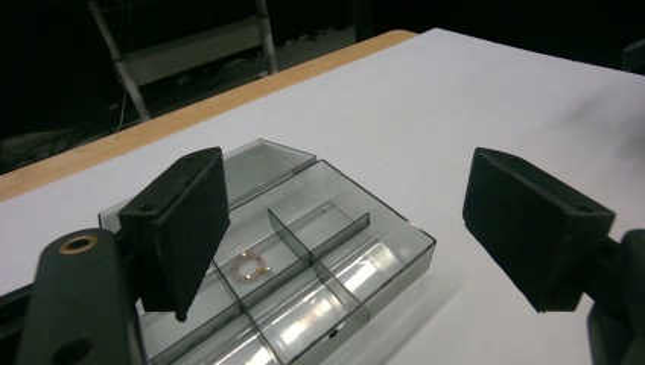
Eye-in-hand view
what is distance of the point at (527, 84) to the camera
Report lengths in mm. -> It's 467 mm away.
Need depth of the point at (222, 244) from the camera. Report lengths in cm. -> Estimated at 26.7 cm.
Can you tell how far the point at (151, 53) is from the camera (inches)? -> 61.6 in, roughly.
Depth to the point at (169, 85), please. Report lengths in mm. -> About 2074 mm from the camera.
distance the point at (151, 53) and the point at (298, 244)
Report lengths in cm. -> Estimated: 167.2 cm.
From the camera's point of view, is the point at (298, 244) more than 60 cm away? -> No.
